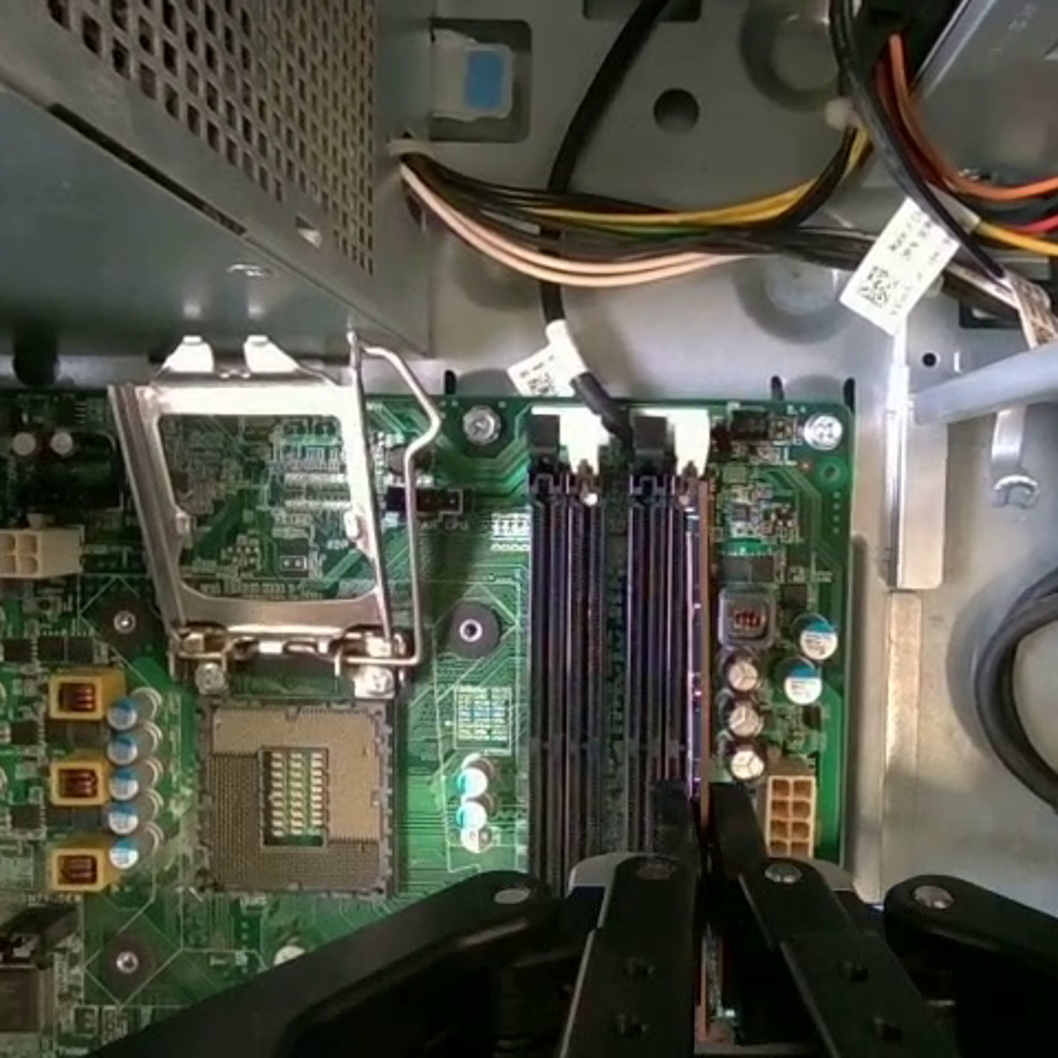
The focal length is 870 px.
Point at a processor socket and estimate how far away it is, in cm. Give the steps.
Pixel: (285, 816)
Edge pixels: (203, 796), (389, 796)
Apparent span = 389 - 203 = 186 px
Real span ≈ 4.0 cm
Distance from the camera = focal length × real span / apparent span = 870 × 4.0 / 186 = 18.7 cm
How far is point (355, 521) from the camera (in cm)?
17.4
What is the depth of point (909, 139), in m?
0.143
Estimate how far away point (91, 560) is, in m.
0.185
